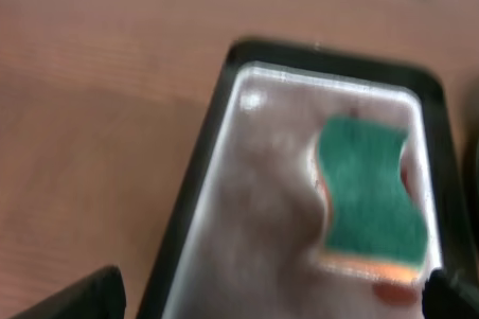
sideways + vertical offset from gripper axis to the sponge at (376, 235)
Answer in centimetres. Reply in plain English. In the gripper's frame, pointing the fingers straight at the sponge at (376, 235) calls for a shift of 7.3 centimetres right and 8.1 centimetres down.
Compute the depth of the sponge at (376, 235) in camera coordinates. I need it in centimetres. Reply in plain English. The sponge at (376, 235) lies at roughly 24.4 centimetres from the camera.
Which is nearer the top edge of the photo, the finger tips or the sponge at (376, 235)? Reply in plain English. The sponge at (376, 235) is closer to the top edge than the finger tips.
